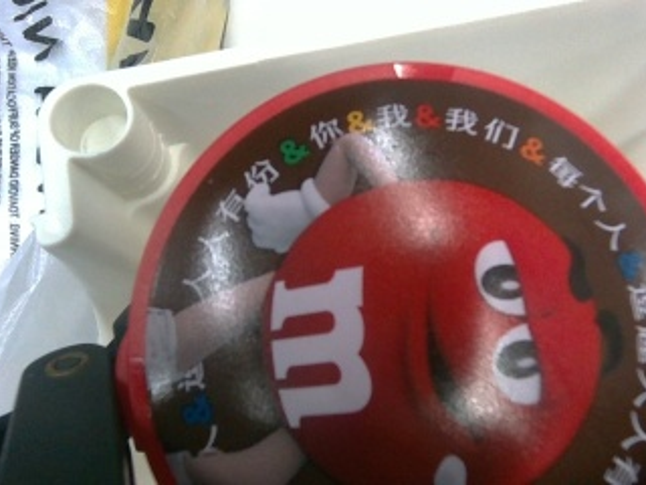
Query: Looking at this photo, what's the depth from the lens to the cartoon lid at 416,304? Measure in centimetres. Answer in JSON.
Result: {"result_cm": 6.5}
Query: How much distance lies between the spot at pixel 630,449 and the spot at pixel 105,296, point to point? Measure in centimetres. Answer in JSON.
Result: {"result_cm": 11.5}
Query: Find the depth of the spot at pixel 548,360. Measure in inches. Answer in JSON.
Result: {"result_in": 2.5}
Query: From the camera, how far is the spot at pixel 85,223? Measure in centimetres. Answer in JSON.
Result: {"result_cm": 9.1}
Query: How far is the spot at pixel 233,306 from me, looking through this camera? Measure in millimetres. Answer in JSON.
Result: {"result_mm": 64}
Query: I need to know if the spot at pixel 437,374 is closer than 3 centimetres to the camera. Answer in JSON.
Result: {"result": false}
